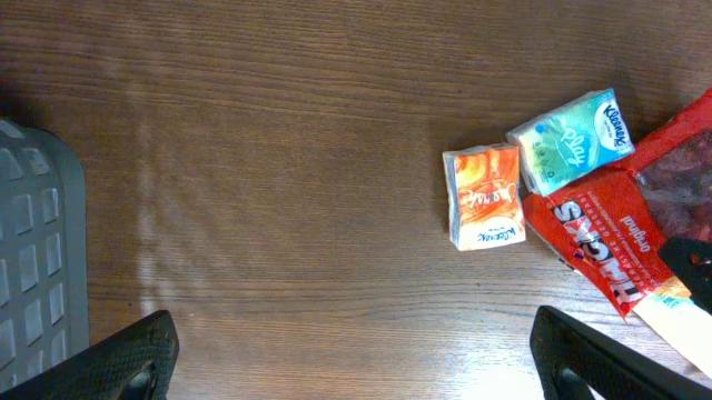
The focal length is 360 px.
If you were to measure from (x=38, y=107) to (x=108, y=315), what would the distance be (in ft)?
0.573

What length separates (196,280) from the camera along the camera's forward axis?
0.303 m

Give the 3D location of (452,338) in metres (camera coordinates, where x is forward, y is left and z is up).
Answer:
(0.323, -0.085, -0.123)

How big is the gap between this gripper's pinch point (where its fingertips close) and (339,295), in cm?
22.0

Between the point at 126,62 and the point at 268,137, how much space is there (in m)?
0.116

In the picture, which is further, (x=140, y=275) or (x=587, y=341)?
(x=140, y=275)

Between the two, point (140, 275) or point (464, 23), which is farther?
point (140, 275)

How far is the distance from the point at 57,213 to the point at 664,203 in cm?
42.7

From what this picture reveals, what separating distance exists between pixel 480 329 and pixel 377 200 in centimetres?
15.1

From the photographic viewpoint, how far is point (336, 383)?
32.8cm

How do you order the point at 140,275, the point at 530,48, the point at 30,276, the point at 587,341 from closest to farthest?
the point at 587,341, the point at 30,276, the point at 530,48, the point at 140,275

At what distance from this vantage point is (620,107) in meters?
0.284

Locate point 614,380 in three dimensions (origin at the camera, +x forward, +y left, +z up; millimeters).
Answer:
(66, -48, -33)

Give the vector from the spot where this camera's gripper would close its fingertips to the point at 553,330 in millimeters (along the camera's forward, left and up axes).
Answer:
(-10, -48, 3)

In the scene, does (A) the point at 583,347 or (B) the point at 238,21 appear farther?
(B) the point at 238,21

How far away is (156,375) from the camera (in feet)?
0.280

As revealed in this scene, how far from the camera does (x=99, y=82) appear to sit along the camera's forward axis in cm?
26.7

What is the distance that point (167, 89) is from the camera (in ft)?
0.884

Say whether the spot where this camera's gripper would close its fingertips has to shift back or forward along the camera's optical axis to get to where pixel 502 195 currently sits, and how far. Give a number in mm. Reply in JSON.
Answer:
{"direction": "forward", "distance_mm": 170}

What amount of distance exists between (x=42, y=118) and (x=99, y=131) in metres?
0.042

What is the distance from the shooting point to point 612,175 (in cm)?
26.8

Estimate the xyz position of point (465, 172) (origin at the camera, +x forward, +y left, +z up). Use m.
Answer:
(0.259, -0.078, 0.020)

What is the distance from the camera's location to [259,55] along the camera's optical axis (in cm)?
26.7

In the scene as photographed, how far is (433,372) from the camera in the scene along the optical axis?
1.081 feet

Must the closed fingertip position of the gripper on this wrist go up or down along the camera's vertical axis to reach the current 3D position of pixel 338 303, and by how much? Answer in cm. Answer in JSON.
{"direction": "down", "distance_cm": 5.5}

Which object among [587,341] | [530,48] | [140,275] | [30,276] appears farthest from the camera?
[140,275]

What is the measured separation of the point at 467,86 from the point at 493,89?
0.067 ft
